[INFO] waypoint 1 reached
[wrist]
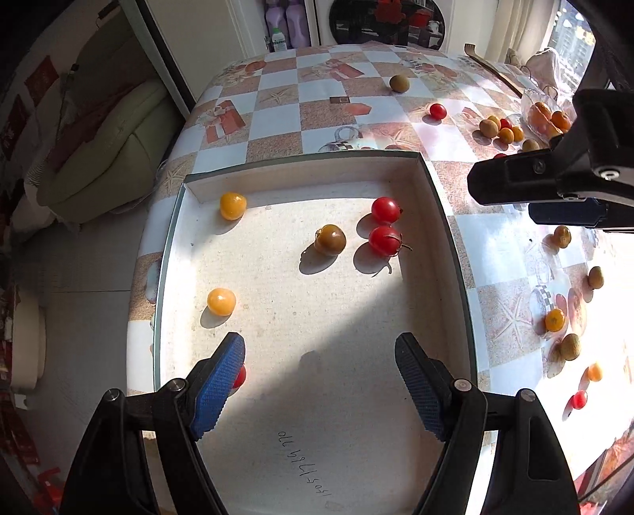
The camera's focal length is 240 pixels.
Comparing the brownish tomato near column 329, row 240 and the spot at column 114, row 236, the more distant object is the spot at column 114, row 236.
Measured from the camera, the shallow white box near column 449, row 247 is 6 inches away.
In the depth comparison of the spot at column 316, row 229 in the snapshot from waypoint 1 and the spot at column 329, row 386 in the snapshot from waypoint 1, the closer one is the spot at column 329, row 386 in the snapshot from waypoint 1.
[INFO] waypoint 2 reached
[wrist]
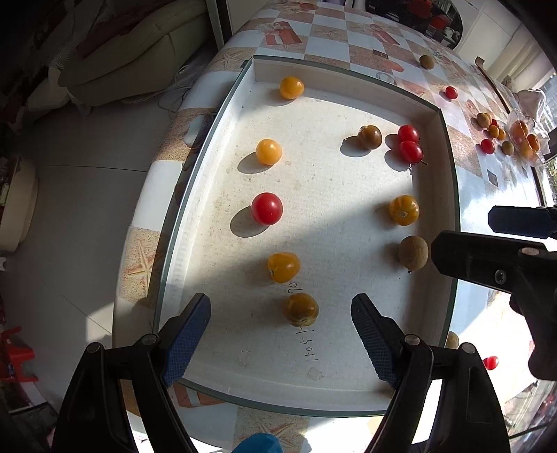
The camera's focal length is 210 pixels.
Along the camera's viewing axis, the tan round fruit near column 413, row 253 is 5 inches out.
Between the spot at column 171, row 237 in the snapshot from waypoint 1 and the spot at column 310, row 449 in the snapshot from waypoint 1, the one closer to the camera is the spot at column 310, row 449 in the snapshot from waypoint 1.
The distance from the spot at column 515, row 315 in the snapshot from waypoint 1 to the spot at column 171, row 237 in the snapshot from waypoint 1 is 11 inches.
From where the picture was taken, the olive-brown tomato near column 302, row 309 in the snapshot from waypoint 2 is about 5 inches away.
